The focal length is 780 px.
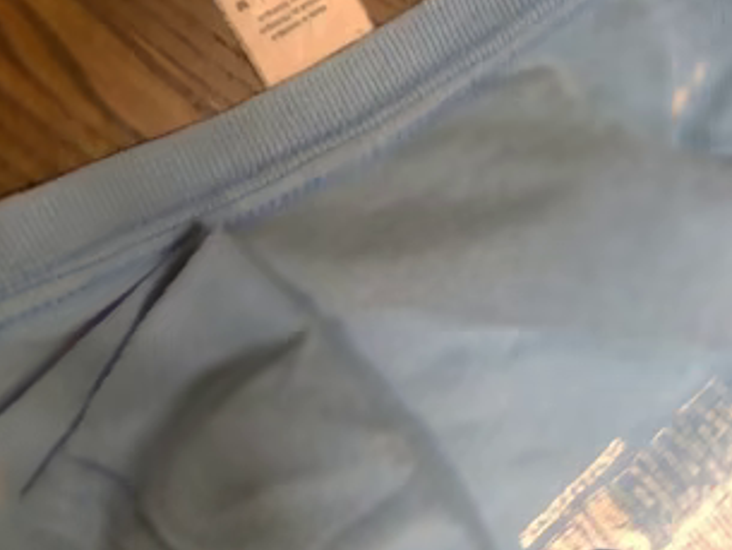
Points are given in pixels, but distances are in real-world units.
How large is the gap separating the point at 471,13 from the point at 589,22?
2.8 centimetres

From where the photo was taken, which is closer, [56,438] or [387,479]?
[56,438]

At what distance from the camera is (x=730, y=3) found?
0.195 meters

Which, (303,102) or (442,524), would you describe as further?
(442,524)

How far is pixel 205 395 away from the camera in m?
0.163

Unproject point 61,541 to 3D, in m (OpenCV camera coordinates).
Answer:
(-0.065, 0.057, 0.156)

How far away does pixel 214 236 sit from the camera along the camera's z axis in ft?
0.527

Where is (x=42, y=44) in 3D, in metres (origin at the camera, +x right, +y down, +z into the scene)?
(-0.063, -0.045, 0.145)

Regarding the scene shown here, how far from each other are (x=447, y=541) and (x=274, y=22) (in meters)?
0.123

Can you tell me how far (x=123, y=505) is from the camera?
0.524 feet

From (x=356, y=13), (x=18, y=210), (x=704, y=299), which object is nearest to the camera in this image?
(x=18, y=210)

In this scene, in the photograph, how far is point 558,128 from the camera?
7.28 inches

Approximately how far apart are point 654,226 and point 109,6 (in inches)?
5.17

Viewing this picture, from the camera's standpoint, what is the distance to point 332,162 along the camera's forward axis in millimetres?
168

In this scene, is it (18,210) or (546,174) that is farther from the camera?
(546,174)

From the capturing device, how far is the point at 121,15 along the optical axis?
150 millimetres

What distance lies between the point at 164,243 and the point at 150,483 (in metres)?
0.052

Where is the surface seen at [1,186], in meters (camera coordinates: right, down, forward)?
(-0.072, -0.018, 0.145)

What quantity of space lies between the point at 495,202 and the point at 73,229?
0.092 metres

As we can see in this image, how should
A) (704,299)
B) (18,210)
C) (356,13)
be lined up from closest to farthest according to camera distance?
1. (18,210)
2. (356,13)
3. (704,299)

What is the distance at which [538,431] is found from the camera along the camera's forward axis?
19.2 centimetres

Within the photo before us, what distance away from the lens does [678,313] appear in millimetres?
201

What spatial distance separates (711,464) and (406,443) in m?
0.080
